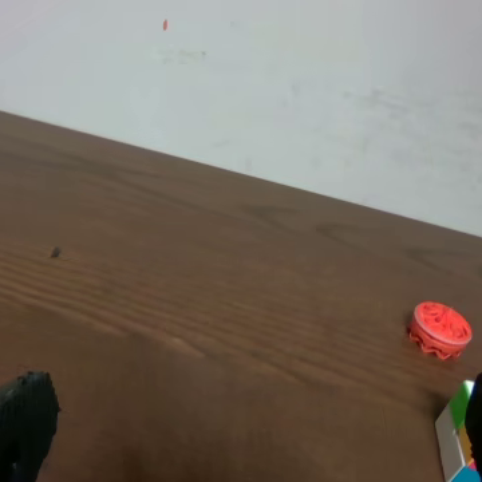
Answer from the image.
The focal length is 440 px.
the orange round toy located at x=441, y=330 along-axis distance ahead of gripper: 23.3 cm
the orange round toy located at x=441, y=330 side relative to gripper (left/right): right
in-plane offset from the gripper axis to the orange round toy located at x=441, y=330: right by 16.1 cm / down by 16.1 cm
